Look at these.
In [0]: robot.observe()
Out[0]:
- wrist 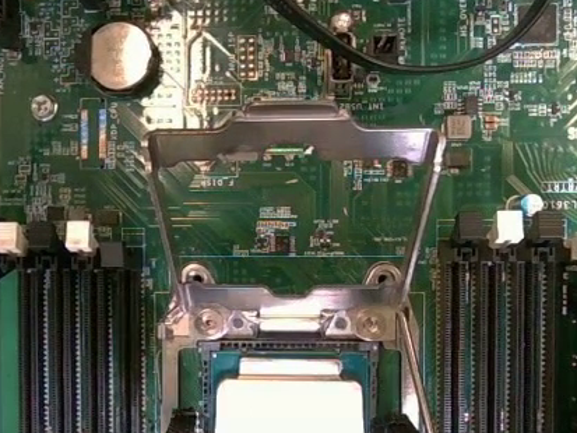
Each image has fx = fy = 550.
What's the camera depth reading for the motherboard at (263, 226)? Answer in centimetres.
16.5
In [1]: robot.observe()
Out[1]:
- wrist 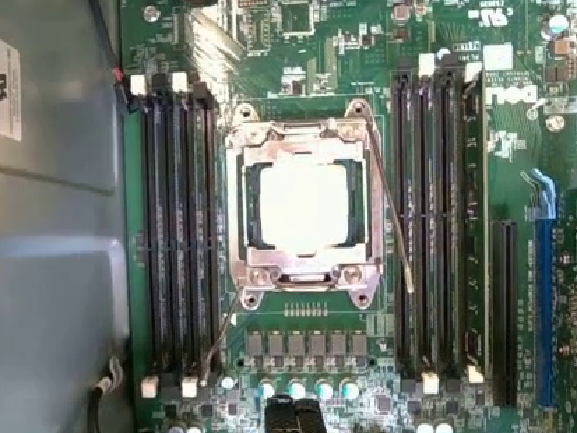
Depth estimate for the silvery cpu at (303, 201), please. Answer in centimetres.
27.3
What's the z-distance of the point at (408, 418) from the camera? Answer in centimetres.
27.5
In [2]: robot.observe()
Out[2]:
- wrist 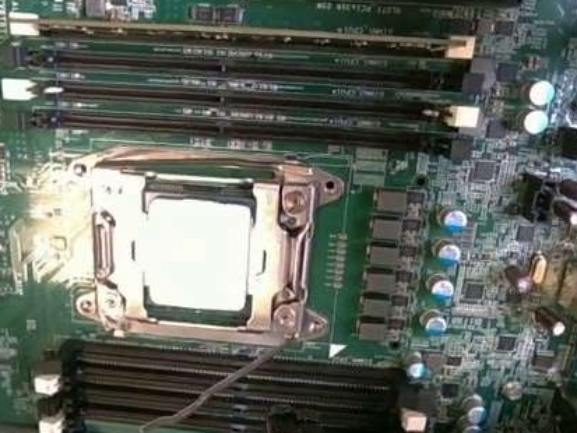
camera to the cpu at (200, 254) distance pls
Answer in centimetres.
20.7
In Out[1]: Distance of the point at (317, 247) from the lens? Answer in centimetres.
27.2
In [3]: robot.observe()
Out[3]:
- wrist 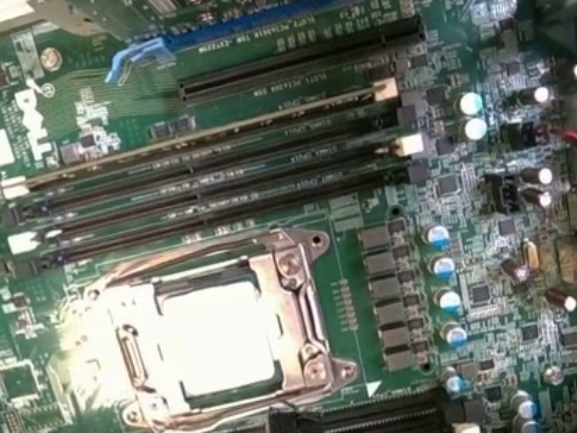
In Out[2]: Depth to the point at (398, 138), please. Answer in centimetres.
19.9
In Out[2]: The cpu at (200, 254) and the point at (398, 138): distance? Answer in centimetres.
8.3
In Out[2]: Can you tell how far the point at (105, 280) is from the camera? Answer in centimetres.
21.3
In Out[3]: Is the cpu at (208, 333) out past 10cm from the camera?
Yep
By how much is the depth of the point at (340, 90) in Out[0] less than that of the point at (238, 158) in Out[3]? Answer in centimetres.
4.6
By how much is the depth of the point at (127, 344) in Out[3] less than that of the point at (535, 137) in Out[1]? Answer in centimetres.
6.0
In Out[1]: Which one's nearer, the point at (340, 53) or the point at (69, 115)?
point at (69, 115)
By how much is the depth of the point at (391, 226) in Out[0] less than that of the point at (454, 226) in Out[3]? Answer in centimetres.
5.7
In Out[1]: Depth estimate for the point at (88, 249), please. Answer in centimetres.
23.7
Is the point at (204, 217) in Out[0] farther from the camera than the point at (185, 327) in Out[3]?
Nope
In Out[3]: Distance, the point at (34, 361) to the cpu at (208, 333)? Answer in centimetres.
8.0
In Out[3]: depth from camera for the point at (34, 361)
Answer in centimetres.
22.7
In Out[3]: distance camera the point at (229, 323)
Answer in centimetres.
21.8
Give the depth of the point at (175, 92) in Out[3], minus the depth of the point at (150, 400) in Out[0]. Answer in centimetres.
5.5
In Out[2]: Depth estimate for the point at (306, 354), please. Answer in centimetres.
22.5
